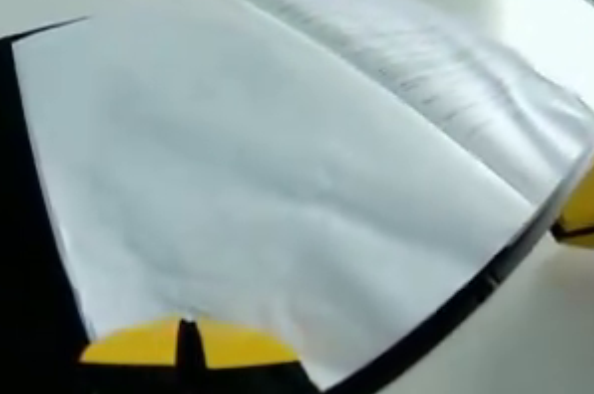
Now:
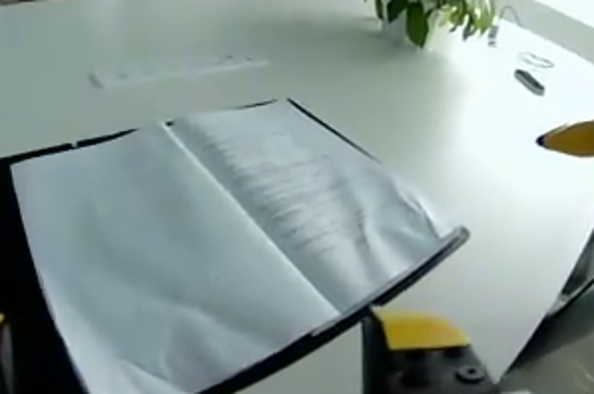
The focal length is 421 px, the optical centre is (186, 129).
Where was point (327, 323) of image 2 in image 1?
[523, 225]
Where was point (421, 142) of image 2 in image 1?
[522, 30]
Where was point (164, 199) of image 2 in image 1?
[239, 62]
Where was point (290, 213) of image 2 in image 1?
[419, 79]
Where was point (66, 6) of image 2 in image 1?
out of view
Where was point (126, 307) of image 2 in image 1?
[199, 214]
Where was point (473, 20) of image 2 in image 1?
out of view
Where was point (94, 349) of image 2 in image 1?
[142, 297]
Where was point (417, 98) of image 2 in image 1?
out of view
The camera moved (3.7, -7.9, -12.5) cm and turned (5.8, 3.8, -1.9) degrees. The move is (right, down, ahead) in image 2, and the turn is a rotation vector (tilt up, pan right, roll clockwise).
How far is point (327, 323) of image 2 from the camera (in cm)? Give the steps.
Same point in image 1: (523, 225)
Lens distortion: too large to triangulate
Estimated depth ≈ 26.7 cm
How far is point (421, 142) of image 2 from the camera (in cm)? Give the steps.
Same point in image 1: (522, 30)
Lens distortion: too large to triangulate
Estimated depth ≈ 50.9 cm
